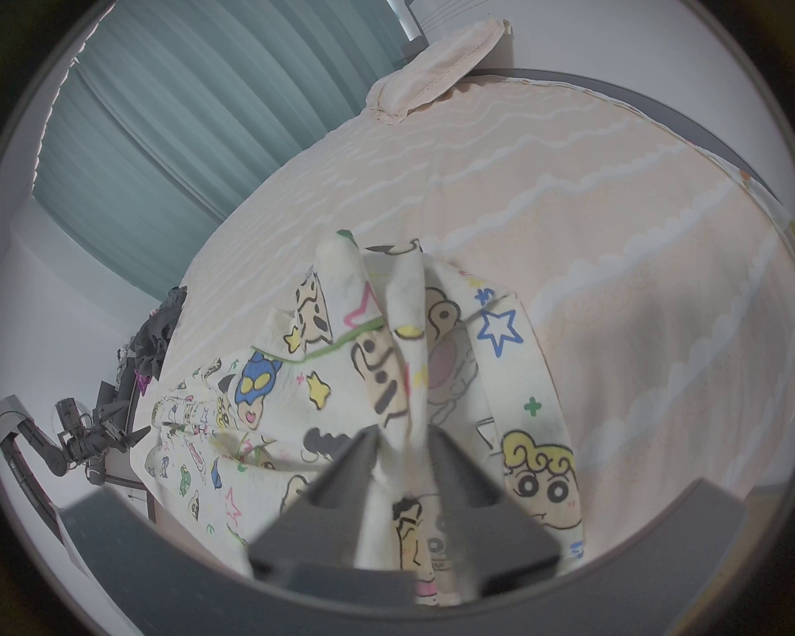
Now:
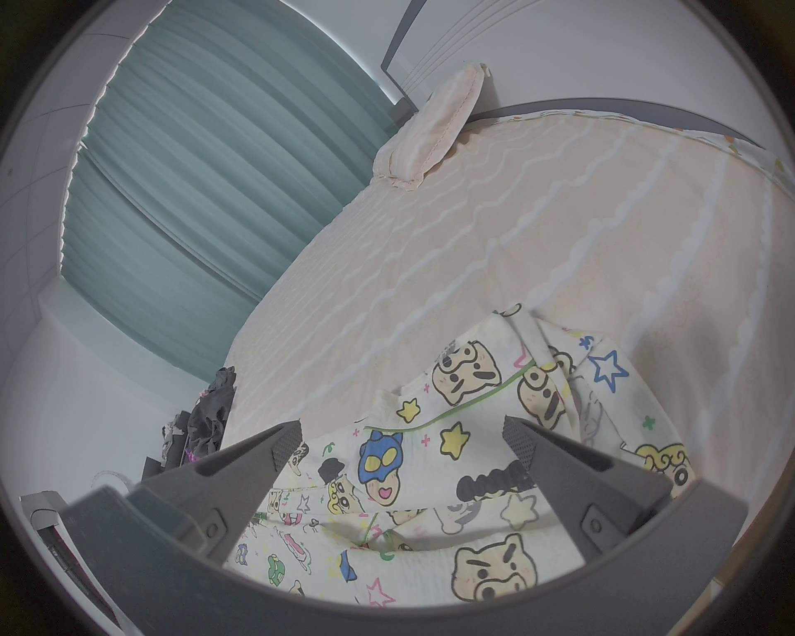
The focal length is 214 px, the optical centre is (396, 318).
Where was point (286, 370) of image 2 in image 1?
[224, 289]
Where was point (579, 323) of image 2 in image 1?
[488, 273]
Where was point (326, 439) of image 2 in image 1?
[234, 355]
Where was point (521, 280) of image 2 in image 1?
[446, 219]
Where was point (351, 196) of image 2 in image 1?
[338, 124]
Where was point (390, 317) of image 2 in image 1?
[318, 241]
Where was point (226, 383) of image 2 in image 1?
[176, 302]
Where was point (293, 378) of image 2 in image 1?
[228, 297]
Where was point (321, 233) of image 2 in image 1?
[296, 157]
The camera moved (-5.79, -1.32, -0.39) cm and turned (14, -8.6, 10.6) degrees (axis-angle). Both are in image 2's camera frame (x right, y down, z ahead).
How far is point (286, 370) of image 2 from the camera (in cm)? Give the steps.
Match in image 1: (224, 289)
Lens distortion: too large to triangulate
Depth by eye ≈ 40.7 cm
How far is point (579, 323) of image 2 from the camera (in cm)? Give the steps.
Match in image 1: (488, 273)
Lens distortion: too large to triangulate
Depth by eye ≈ 12.4 cm
